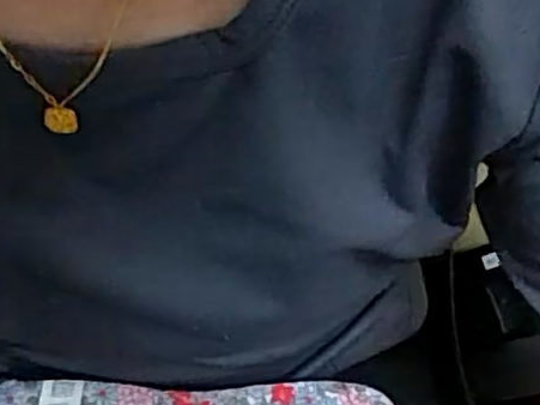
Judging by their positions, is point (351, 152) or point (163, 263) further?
point (163, 263)

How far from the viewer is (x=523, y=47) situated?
210 millimetres

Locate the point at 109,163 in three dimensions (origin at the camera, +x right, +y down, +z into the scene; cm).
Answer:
(-5.6, -1.3, 26.3)

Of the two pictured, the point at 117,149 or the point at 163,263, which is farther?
the point at 163,263

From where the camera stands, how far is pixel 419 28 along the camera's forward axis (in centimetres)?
22.8

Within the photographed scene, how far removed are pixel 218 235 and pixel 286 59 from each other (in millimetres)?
79

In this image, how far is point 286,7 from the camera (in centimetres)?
21.6

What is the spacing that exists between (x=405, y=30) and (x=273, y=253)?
0.311ft

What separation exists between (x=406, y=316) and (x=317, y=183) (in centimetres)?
25.0

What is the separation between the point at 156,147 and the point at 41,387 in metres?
0.179

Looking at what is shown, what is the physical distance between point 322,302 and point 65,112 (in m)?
0.134

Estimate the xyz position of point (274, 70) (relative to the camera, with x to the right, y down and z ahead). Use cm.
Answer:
(0.1, -4.0, 22.8)

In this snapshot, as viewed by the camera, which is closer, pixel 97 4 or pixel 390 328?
pixel 97 4

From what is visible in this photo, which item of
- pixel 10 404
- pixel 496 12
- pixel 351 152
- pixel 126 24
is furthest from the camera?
pixel 10 404

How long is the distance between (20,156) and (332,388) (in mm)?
213

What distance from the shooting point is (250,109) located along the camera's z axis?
9.45 inches

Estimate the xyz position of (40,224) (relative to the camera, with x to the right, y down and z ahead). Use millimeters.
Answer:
(-84, 8, 275)

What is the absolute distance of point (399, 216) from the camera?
0.275m

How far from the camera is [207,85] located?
239 millimetres

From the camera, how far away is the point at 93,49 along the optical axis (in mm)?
233

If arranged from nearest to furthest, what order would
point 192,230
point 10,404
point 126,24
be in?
point 126,24
point 192,230
point 10,404

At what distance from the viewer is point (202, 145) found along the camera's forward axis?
25.5 cm

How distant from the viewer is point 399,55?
9.22 inches
